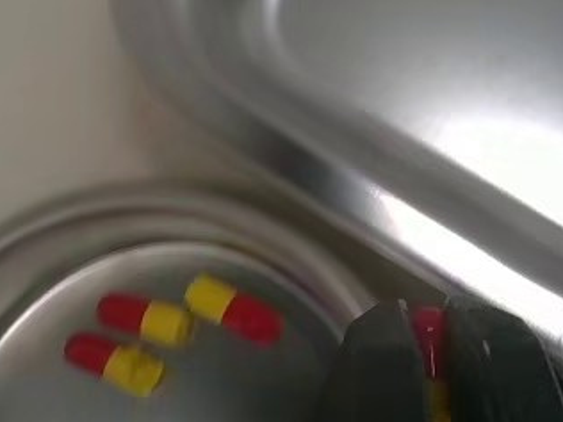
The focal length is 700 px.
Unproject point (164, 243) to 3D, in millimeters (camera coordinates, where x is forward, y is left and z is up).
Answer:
(146, 23, -7)

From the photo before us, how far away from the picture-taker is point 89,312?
14.7cm

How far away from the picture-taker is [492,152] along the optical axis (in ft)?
0.495

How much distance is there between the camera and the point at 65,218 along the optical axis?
0.143m

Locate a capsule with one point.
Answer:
[426,332]

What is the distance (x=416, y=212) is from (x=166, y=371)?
6.0 centimetres

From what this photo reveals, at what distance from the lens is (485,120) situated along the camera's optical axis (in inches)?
6.05

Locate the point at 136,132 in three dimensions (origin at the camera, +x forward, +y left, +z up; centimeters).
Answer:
(16.8, 3.3, 1.8)

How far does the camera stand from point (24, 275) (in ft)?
0.479

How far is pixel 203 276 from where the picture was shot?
0.144 meters

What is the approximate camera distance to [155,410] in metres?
0.141

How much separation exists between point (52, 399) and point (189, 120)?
0.062 meters

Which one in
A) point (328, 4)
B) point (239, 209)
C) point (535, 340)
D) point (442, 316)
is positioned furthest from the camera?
point (328, 4)

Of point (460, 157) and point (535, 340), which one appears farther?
point (460, 157)

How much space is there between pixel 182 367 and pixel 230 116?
0.051m

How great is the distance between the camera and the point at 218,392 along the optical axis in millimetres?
140

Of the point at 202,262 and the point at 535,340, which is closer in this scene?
the point at 535,340
